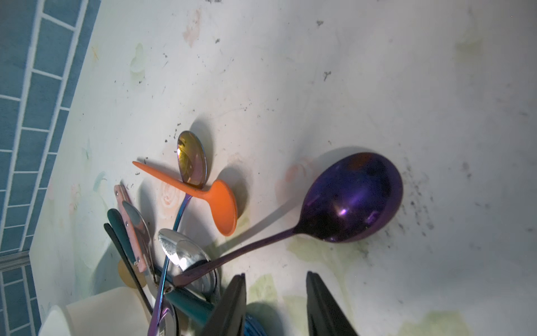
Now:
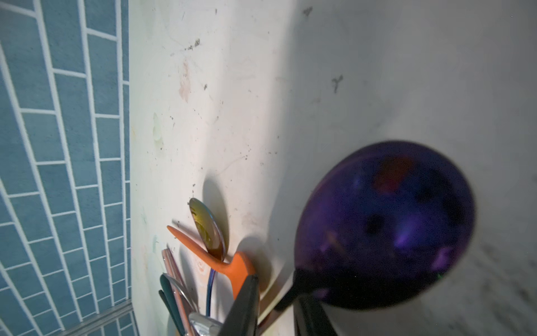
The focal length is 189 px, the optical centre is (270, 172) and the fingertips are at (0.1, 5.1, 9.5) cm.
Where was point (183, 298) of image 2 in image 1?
[139, 230]
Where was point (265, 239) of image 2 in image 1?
[247, 173]
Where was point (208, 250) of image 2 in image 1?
[189, 179]
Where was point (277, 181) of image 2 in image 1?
[269, 131]
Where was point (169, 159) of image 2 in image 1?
[149, 94]
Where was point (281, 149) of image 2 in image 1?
[278, 108]
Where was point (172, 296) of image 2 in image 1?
[122, 228]
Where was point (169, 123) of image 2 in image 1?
[159, 60]
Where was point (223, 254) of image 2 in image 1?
[203, 184]
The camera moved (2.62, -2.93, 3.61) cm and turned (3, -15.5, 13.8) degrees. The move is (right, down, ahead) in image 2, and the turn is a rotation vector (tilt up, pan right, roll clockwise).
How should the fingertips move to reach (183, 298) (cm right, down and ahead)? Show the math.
In image 1: (139, 230)
Lens distortion: small, but non-square pixels can throw off triangulation
Estimated depth ≈ 21.0 cm
Right of the camera ≈ -9.7 cm
Down from the camera ≈ 13.1 cm
Offset = (right, down, depth) - fingertips = (-9.7, 13.1, 21.0) - (0.1, 5.1, 9.5) = (-9.8, 8.0, 11.5) cm
Between the fingers? no
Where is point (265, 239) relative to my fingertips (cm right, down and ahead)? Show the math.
In image 1: (247, 173)
Lens distortion: small
Without the rotation = (247, 173) rotated by (-3, 15.5, -13.8) degrees = (300, 182)
Parallax in y = 182 - 239 = -57 px
Pixels from centre = 182 - 172 = 10 px
Depth = (focal length * move down - pixels from centre * move ahead) / parallax = (189 * (-2.93) - 10 * 3.61) / (-57) = (-553.77 - 36.1) / (-57) = -589.87 / (-57) = 10.3 cm
Right of the camera ≈ -0.3 cm
Down from the camera ≈ 3.4 cm
Offset = (right, down, depth) - fingertips = (-0.3, 3.4, 10.3) - (0.1, 5.1, 9.5) = (-0.4, -1.7, 0.8) cm
Between the fingers? no
